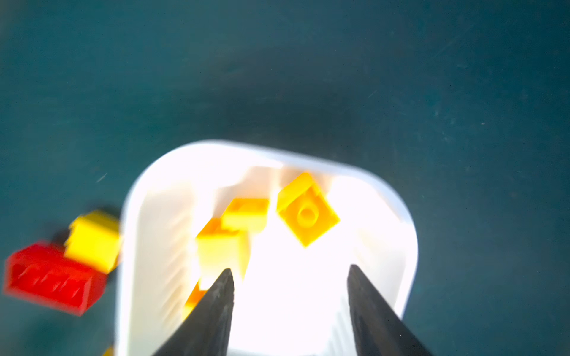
(1) Looking at this photo, what's the depth of the yellow brick at column 306, row 211? Roughly is fine. Reply in plain English.
Solution: 13 cm, roughly.
(2) From where this photo was taken, how far away is the spot at pixel column 241, row 31? Roughly is fine. Reply in plain English.
Solution: Estimated at 15 cm.
(3) Calculate the distance from the yellow brick at column 306, row 211 to the spot at pixel column 263, row 225. Roughly is fine. Reply in plain English.
Solution: About 3 cm apart.
(4) What's the z-distance of the spot at pixel column 443, row 138 from the camera? Roughly is fine. Reply in plain English.
Solution: Roughly 17 cm from the viewpoint.
